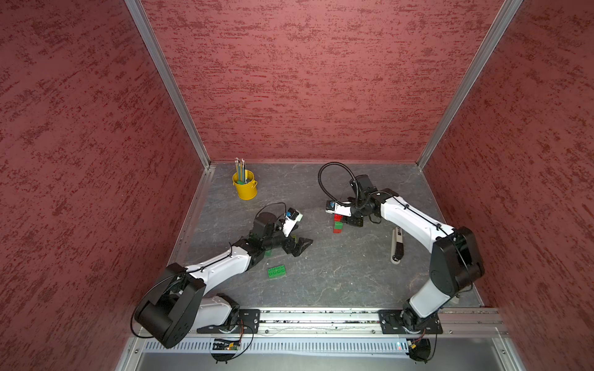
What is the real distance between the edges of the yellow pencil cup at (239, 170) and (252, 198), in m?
0.147
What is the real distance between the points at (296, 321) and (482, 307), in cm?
70.5
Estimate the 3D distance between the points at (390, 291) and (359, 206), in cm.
35.6
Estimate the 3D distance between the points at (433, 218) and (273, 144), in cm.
84.8
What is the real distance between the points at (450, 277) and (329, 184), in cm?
73.5
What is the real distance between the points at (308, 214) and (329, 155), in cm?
37.3
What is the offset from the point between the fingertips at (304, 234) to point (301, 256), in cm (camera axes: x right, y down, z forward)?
-1.5, 10.3, 6.3
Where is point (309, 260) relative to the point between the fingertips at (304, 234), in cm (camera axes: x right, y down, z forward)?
2.0, 11.6, 5.3
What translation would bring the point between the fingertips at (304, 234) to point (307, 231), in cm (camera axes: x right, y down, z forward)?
1.1, 1.7, 13.4
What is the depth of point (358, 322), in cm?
77.1
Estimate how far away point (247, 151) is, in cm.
120.8
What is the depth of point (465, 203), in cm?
93.6
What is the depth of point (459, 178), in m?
0.976
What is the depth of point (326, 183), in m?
1.149
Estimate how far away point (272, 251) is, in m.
0.917
